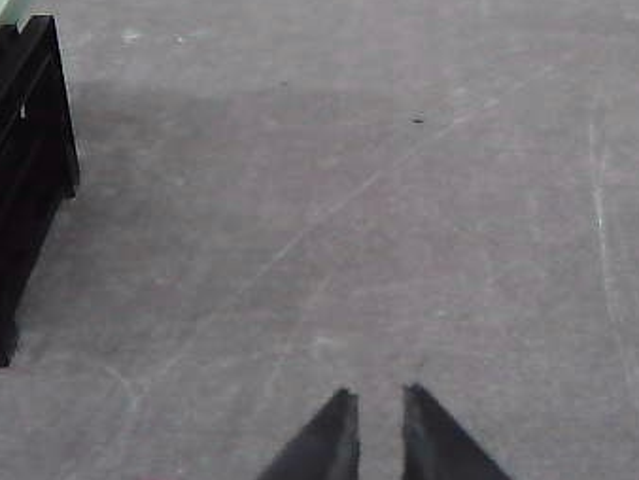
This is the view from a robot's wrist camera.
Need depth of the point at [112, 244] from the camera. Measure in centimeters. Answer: It's 35 centimeters away.
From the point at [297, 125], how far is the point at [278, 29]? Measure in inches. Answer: I get 5 inches.
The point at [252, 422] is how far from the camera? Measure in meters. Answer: The depth is 0.28 meters.
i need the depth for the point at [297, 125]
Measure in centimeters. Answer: Around 44 centimeters.
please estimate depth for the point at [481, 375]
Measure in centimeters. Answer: Estimated at 29 centimeters.
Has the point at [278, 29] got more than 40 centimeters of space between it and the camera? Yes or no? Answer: yes
